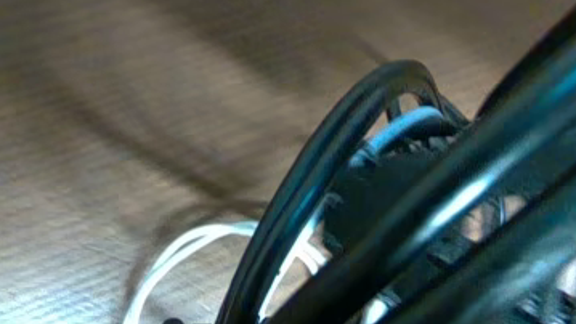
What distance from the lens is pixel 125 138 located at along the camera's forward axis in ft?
0.65

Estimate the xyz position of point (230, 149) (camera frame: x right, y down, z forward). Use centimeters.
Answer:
(-2.5, -0.5, 21.9)

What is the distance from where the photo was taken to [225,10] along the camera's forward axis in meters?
0.22

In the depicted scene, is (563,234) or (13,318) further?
(13,318)

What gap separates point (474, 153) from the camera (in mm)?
69

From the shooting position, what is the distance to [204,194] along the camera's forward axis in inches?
8.38

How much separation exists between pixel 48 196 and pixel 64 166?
1.3 centimetres

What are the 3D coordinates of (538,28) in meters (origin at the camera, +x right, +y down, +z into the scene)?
(0.134, -0.072, 0.299)

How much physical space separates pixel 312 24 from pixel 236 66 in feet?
0.14

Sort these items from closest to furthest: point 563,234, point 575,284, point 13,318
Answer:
1. point 563,234
2. point 575,284
3. point 13,318

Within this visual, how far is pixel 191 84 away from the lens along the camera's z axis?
0.21 metres

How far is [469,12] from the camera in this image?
0.912 feet

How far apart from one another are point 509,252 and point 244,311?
4.4 cm

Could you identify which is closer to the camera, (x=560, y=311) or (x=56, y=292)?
(x=560, y=311)

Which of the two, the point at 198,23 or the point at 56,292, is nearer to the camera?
the point at 56,292

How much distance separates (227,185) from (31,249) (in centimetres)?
8.1

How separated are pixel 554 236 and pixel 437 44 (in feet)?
0.74

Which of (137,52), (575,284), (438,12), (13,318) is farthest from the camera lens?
(438,12)

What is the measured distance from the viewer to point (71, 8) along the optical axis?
0.628ft

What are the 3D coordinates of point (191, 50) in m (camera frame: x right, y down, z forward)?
(-0.040, -0.046, 0.212)

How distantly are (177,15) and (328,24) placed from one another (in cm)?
7.0

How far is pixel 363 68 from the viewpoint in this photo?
24.9cm

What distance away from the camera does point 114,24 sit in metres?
0.20
